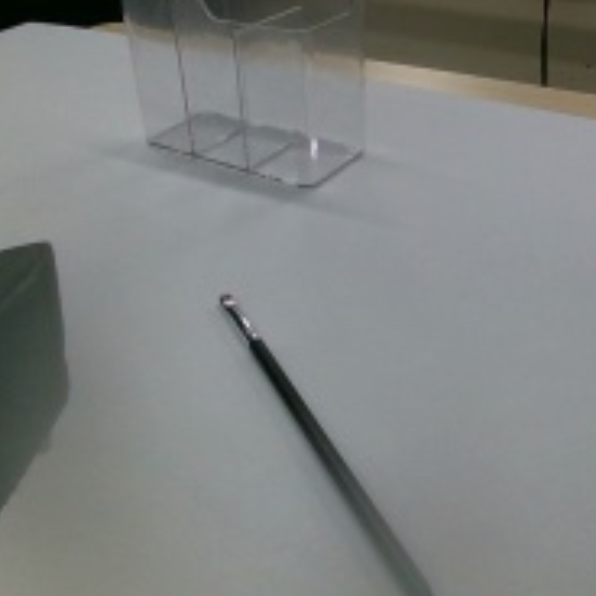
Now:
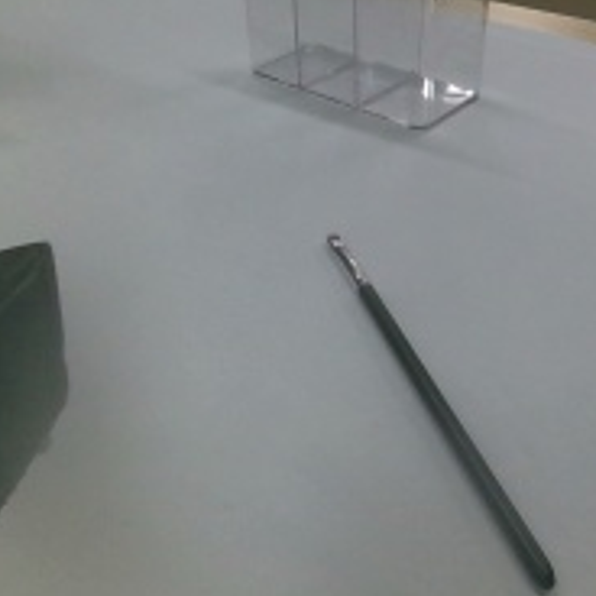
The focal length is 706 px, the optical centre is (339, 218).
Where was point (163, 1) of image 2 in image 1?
[58, 77]
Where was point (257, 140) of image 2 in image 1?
[152, 209]
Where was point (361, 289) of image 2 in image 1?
[252, 345]
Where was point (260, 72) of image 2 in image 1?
[154, 142]
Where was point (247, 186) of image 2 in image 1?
[142, 254]
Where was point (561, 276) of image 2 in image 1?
[440, 317]
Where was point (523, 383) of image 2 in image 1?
[405, 420]
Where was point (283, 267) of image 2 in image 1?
[177, 330]
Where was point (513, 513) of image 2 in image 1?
[395, 542]
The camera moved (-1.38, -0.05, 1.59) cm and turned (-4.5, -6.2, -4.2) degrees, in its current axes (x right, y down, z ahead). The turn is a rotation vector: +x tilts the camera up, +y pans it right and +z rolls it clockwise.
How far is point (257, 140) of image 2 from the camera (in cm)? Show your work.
Match in image 1: (152, 209)
Lens distortion: small
Corrected for the turn = (152, 209) rotated by (4.5, 6.2, 4.2) degrees = (234, 143)
Shift in x = 234 - 257 = -23 px
Pixels from centre = 234 - 339 = -105 px
Depth = (focal length × move right - pixels from centre × move ahead) / shift = (706 × (-1.38) - (-105) × 1.59) / (-23) = (-974.28 - (-166.95)) / (-23) = -807.33 / (-23) = 35.1 cm
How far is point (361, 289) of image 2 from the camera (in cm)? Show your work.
Match in image 1: (252, 345)
Lens distortion: small
Corrected for the turn = (252, 345) rotated by (4.5, 6.2, 4.2) degrees = (322, 284)
Shift in x = 322 - 361 = -39 px
Pixels from centre = 322 - 339 = -17 px
Depth = (focal length × move right - pixels from centre × move ahead) / shift = (706 × (-1.38) - (-17) × 1.59) / (-39) = (-974.28 - (-27.03)) / (-39) = -947.25 / (-39) = 24.3 cm
